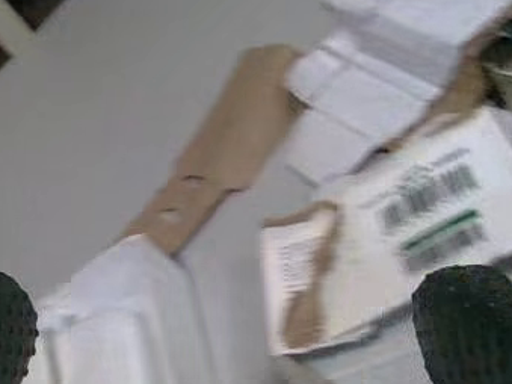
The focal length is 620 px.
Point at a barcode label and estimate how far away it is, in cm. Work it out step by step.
Pixel: (417, 198)
Edges: (380, 218), (471, 173)
Span in pixels = √((471 - 380)² + (218 - 173)²) = 102 px
Real span ≈ 3.3 cm
Depth = focal length × real span / span in pixels = 620 × 3.3 / 102 = 20.1 cm
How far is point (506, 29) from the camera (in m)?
0.240
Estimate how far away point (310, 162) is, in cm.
29.4
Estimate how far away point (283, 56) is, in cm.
34.8
